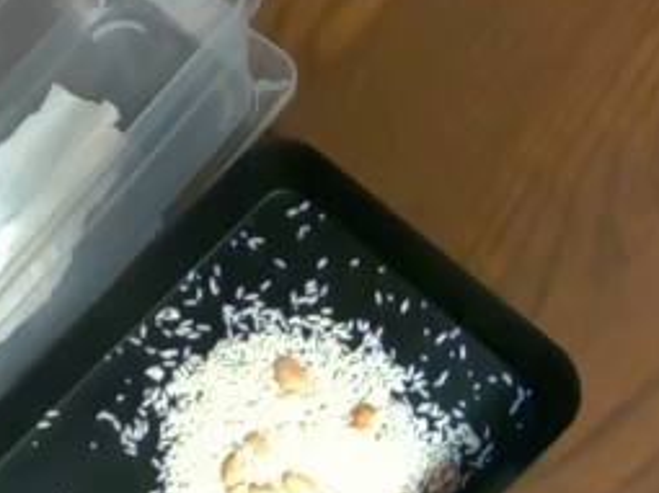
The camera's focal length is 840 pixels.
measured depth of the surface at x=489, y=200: 44.5 centimetres
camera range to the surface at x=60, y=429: 40.6 centimetres
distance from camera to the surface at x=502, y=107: 46.2 centimetres
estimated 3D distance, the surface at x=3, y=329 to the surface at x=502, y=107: 27.3 centimetres
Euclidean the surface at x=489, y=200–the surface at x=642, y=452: 13.4 centimetres
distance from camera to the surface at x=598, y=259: 43.4 centimetres
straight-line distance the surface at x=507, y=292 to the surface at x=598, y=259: 4.4 centimetres
